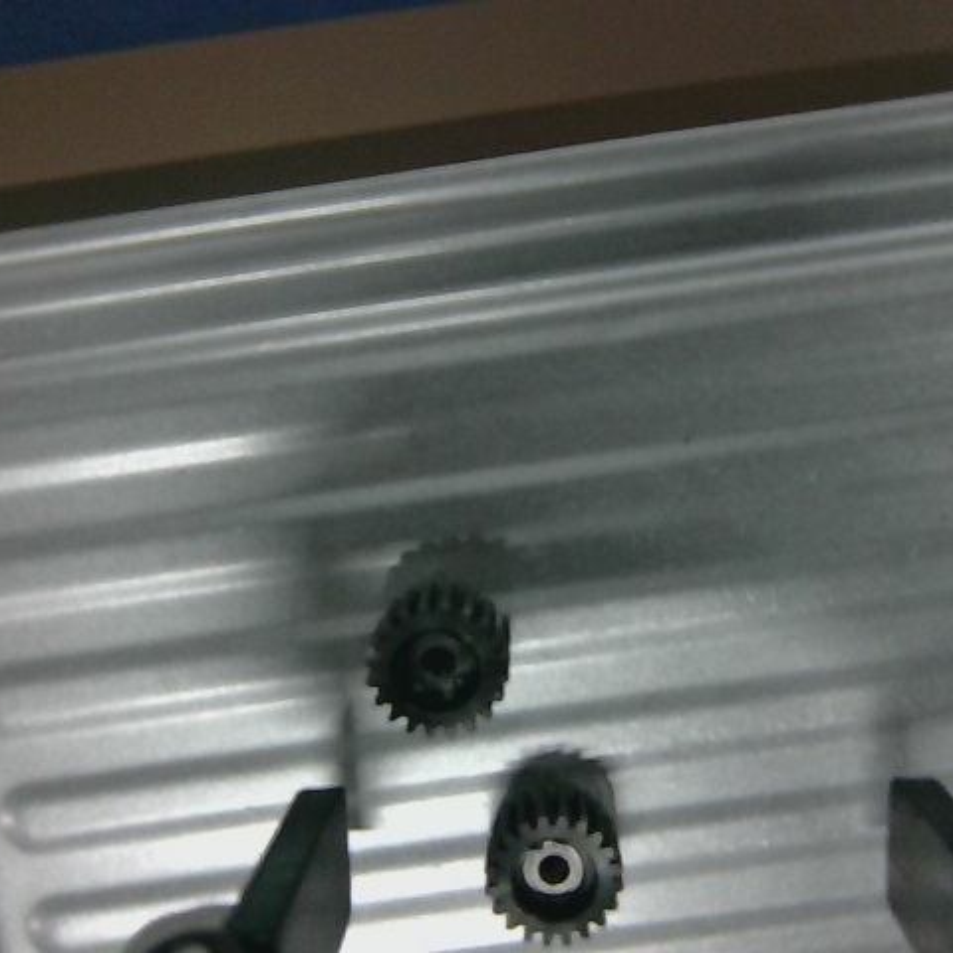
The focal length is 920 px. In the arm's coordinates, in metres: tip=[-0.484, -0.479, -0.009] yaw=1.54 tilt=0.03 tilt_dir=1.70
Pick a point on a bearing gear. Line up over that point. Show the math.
Bearing gear: at (441, 644)
Going straight down, the gripper lands at: (612, 808)
Error right in the image: about -0.026 m
Error up in the image: about 0.035 m
Image right, in the arm's axes = (cos(yaw), sin(yaw)) = (cos(1.54), sin(1.54)) = (0.031, 1.000)
Image up, in the arm's axes = (-sin(yaw), cos(yaw)) = (-1.000, 0.031)
Move = error right * image right + error up * image up = -0.026 * (0.031, 1.000) + 0.035 * (-1.000, 0.031) = (-0.036, -0.025) m
Target = tip + move = (-0.484, -0.479) + (-0.036, -0.025) = (-0.520, -0.504) m
Length of the move = sqrt((-0.036)^2 + (-0.025)^2) = 0.044 m
Lined up before the move (within 0.02 m)? 0.044 >= 0.02, so no
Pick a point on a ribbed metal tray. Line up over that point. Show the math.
Ribbed metal tray: at (799, 402)
Going straight down, the gripper lands at: (612, 808)
Error right in the image: about 0.029 m
Error up in the image: about 0.070 m
Image right, in the arm's axes = (cos(yaw), sin(yaw)) = (cos(1.54), sin(1.54)) = (0.031, 1.000)
Image up, in the arm's axes = (-sin(yaw), cos(yaw)) = (-1.000, 0.031)
Move = error right * image right + error up * image up = 0.029 * (0.031, 1.000) + 0.070 * (-1.000, 0.031) = (-0.069, 0.031) m
Target = tip + move = (-0.484, -0.479) + (-0.069, 0.031) = (-0.553, -0.448) m
Length of the move = sqrt((-0.069)^2 + 0.031^2) = 0.076 m
Lined up before the move (within 0.02 m)? 0.076 >= 0.02, so no
